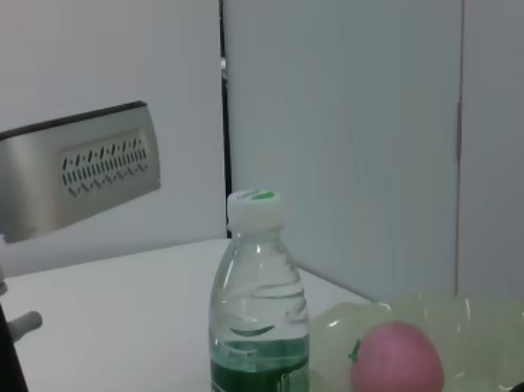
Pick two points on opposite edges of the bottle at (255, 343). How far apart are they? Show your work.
Real size ≈ 5.7 cm
Edges: (211, 345), (309, 342)
Size in the image = √((309 − 211)² + (345 − 342)²) = 98 px
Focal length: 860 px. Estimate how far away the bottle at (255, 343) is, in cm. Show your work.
Distance from the camera = focal length × real size / size in the image = 860 × 5.7 / 98 = 50.0 cm
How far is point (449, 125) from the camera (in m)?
0.702
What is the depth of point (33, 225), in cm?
35.6
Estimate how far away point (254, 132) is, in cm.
98.3
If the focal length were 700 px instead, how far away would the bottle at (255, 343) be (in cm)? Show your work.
Distance from the camera = focal length × real size / size in the image = 700 × 5.7 / 98 = 40.7 cm
